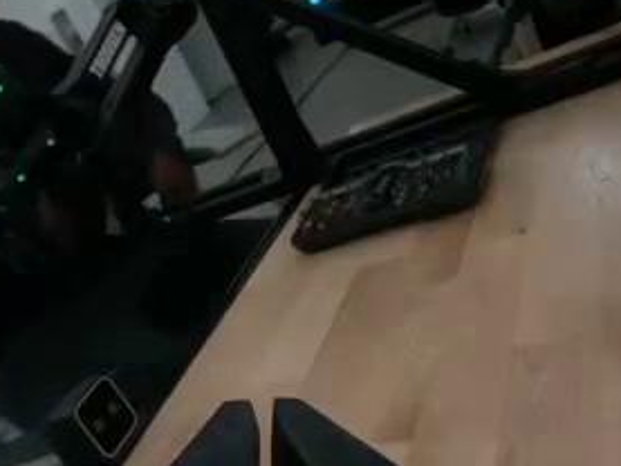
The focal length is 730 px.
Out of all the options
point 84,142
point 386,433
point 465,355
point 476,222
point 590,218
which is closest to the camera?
point 386,433

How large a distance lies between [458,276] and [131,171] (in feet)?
1.760

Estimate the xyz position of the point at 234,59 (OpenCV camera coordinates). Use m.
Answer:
(-0.082, -0.179, 0.773)

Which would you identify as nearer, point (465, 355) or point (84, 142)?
point (465, 355)

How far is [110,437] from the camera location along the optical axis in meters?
0.461

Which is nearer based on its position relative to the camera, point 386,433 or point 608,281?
point 386,433

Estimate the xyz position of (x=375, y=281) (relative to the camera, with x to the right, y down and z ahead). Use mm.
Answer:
(45, 36, 547)

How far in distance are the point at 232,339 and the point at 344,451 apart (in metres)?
0.486

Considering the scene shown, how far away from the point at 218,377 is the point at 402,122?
0.391m

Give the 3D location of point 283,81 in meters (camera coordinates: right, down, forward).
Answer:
(-0.032, -0.157, 0.785)

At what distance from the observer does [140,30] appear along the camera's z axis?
2.813 feet

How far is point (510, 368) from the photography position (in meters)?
0.389

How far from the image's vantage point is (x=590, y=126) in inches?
24.80

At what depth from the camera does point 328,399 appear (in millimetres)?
431

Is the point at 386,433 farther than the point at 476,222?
No

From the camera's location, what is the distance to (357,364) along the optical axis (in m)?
0.455

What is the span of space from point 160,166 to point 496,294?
0.581 meters

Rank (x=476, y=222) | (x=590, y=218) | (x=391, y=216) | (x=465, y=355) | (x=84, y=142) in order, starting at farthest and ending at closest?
1. (x=84, y=142)
2. (x=391, y=216)
3. (x=476, y=222)
4. (x=590, y=218)
5. (x=465, y=355)

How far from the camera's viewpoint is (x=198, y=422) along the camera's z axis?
471 mm

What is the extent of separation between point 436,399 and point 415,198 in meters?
0.250

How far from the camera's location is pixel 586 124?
63.7 centimetres

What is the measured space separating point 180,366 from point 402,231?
0.207 metres

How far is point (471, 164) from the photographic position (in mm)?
622
